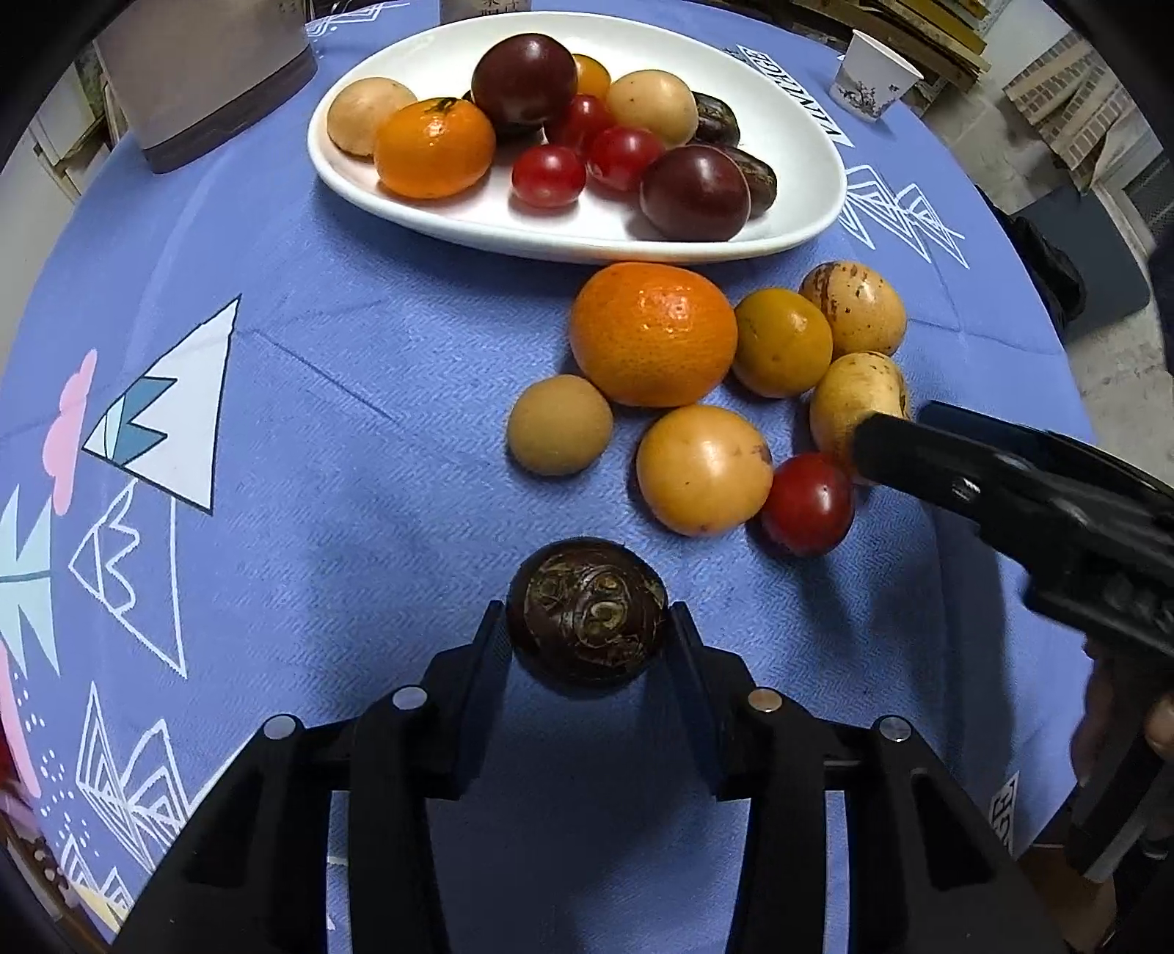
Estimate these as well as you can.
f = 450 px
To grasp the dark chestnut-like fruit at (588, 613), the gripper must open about 1.6 inches.
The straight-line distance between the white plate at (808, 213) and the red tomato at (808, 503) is 5.0 inches.
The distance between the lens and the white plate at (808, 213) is 5.7 inches.
